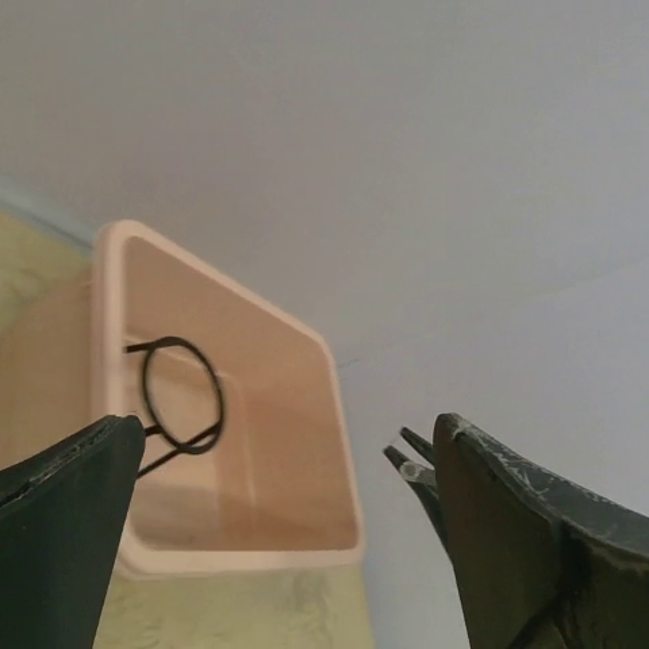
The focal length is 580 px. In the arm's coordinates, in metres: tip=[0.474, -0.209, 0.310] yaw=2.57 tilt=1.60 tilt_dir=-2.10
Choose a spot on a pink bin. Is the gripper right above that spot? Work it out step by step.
Pink bin: pixel (248, 507)
Where the gripper would land: left of the picture
Gap right in the picture ≈ 0.308 m
Gap up in the picture ≈ 0.194 m
Picture right, in the arm's axes = (cos(yaw), sin(yaw)) = (cos(2.57), sin(2.57)) = (-0.841, 0.541)
Picture up, in the arm's axes = (-sin(yaw), cos(yaw)) = (-0.541, -0.841)
Move = gap right × picture right + gap up × picture up = 0.308 × (-0.841, 0.541) + 0.194 × (-0.541, -0.841) = (-0.364, 0.003) m
New position = tip + move = (0.474, -0.209) + (-0.364, 0.003) = (0.110, -0.206) m
Length of the move = √((-0.364)² + 0.003²) = 0.364 m
Lined up (within 0.02 m)? 0.364 ≥ 0.02, so no
